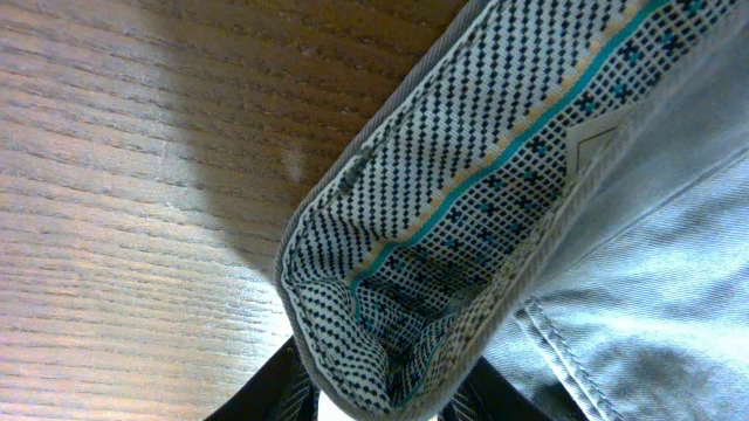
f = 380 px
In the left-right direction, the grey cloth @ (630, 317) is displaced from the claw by 6.3 centimetres to the right.
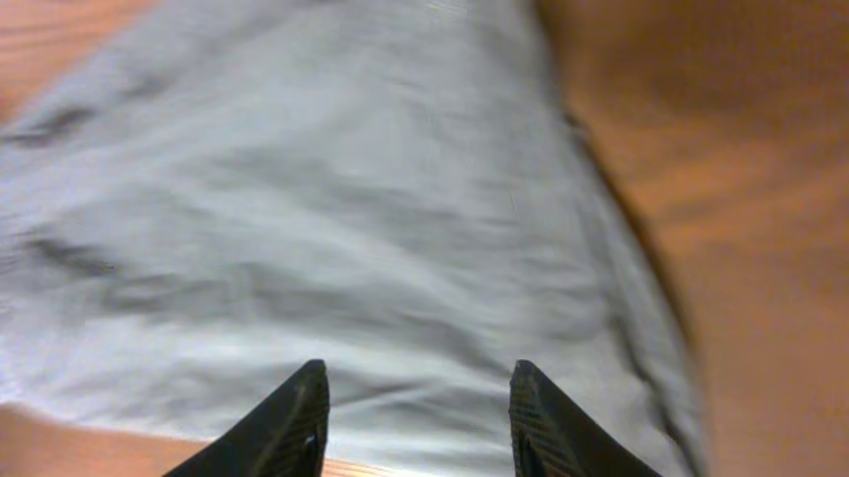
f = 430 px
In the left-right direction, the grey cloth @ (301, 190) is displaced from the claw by 7.6 centimetres to the left.
